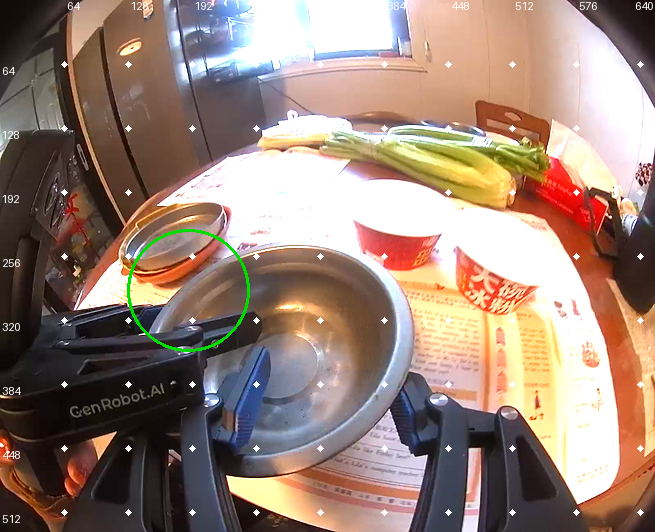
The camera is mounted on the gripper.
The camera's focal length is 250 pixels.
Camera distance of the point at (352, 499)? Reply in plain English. About 0.106 m.
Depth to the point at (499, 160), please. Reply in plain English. The depth is 0.300 m.
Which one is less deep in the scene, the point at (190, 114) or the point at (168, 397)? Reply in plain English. The point at (168, 397), by the look of it.
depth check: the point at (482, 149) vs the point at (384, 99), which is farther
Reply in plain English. It's the point at (384, 99).
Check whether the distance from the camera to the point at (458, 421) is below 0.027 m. nope
